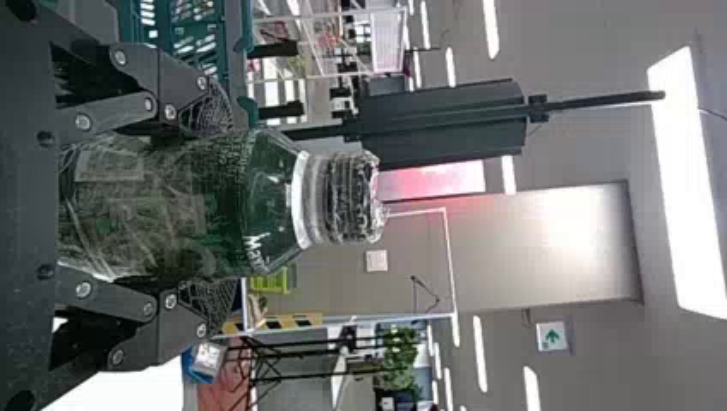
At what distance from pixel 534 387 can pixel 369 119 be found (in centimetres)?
338.1

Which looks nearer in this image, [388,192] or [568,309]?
[388,192]

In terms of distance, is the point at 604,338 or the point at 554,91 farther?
the point at 554,91

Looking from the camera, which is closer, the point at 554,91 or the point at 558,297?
the point at 558,297

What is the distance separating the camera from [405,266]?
225.0cm

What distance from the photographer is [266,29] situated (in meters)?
2.008

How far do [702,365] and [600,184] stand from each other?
1034 millimetres

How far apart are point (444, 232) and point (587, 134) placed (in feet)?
4.499

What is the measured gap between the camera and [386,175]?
2314 mm

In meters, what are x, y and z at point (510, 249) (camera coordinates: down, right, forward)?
(0.270, 0.839, 2.212)

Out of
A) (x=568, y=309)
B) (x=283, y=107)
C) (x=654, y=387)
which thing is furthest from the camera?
(x=568, y=309)

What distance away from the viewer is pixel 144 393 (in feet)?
2.117

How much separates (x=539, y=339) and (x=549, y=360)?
418mm

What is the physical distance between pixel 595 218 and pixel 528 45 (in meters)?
1.964

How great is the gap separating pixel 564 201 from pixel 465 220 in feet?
1.996

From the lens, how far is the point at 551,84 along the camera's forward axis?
10.042 feet

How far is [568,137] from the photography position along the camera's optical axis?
2.859m

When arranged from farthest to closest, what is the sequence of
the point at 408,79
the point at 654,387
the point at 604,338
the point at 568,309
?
the point at 408,79
the point at 568,309
the point at 604,338
the point at 654,387

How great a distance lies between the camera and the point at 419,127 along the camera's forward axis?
154.1 centimetres

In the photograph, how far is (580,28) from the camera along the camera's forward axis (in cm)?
260.1

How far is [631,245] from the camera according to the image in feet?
7.163

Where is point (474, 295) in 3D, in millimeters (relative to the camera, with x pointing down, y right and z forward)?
(543, 622, 2201)

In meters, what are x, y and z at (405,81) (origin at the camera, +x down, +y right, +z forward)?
(-2.419, 0.717, 7.331)
